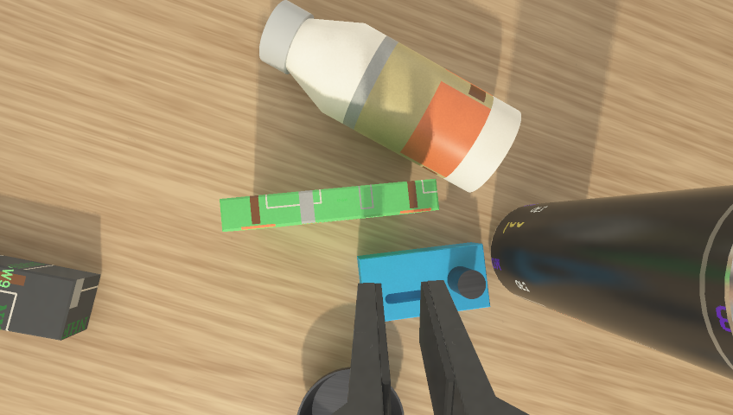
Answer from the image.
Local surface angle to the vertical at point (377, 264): 90 deg
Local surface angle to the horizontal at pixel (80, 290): 90 deg
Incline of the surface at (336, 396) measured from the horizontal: 0 deg
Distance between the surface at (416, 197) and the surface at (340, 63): 6.8 centimetres
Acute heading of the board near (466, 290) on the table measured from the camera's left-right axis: 6 deg
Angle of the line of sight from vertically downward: 6 deg
